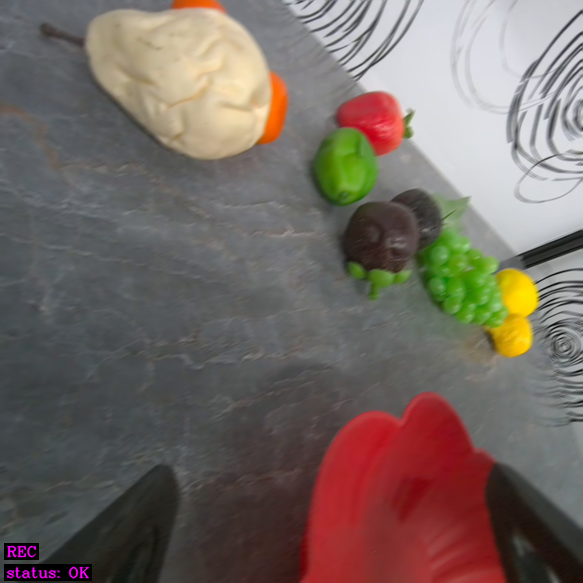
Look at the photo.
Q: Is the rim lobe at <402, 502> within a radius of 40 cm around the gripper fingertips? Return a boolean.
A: True
